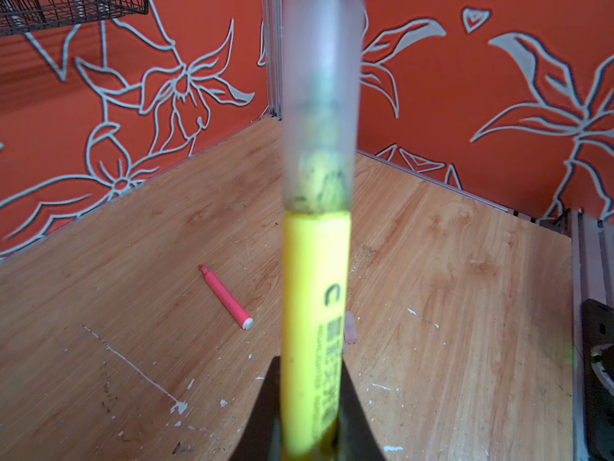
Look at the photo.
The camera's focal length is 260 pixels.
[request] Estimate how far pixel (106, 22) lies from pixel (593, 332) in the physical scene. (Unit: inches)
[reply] 31.9 in
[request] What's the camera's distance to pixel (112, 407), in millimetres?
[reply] 278 mm
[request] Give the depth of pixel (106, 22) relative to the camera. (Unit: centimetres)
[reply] 38.8 cm
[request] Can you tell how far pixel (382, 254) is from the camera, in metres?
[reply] 0.420 m
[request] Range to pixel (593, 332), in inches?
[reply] 13.6 in
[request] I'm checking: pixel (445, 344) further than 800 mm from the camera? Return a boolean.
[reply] False
